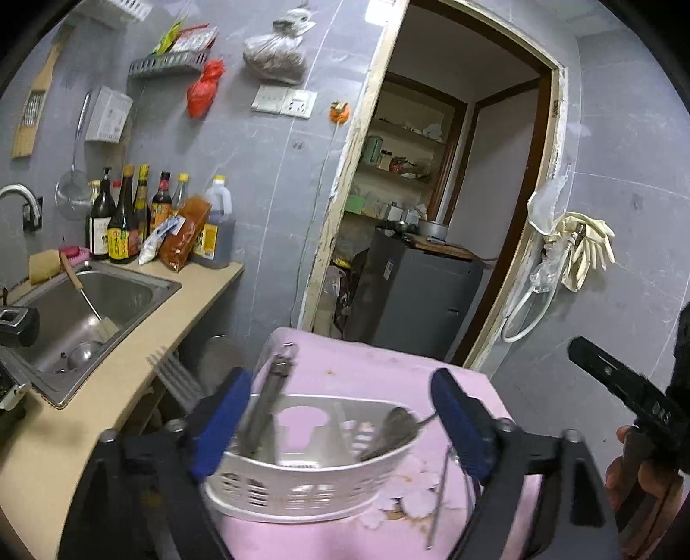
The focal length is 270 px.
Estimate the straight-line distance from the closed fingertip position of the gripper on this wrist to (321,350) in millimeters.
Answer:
342

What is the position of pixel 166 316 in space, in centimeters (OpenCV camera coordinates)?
(-33.0, 3.0, 42.5)

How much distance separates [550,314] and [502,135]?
116.1 centimetres

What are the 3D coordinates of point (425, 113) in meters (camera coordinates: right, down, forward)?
(0.689, -1.526, 1.688)

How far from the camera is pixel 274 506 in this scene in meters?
0.173

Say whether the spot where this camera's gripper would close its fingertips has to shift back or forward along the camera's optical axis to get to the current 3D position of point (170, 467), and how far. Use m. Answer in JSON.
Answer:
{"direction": "back", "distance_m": 0.080}

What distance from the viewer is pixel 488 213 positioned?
130.4 centimetres

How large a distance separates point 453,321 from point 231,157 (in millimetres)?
1273

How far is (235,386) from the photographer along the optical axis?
9.5cm

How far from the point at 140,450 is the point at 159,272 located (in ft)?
2.182

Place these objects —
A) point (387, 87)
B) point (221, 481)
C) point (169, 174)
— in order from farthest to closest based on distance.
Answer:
point (387, 87) → point (169, 174) → point (221, 481)

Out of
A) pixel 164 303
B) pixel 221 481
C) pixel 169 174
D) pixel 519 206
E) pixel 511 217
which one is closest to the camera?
pixel 221 481

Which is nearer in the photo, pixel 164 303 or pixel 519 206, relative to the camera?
pixel 164 303

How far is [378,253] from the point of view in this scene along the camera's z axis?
1.472 meters

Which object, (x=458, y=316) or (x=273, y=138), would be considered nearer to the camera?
(x=273, y=138)

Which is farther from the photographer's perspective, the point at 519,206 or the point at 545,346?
the point at 519,206

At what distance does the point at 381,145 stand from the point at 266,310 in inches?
65.28

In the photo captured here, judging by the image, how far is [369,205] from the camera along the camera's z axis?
1955 mm

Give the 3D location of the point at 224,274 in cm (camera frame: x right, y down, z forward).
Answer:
(-31.4, -7.1, 66.9)

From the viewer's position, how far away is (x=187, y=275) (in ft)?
1.941

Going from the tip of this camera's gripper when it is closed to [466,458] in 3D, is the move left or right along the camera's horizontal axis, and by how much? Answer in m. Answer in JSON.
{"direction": "right", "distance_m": 0.042}

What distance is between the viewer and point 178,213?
607 millimetres

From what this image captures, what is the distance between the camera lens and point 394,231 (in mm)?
1497

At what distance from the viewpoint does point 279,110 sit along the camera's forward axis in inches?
22.98

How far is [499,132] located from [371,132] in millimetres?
979

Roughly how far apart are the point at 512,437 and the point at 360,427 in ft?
0.633

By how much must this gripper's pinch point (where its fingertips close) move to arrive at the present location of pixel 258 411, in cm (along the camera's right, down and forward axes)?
(-6.1, 4.7, 4.7)
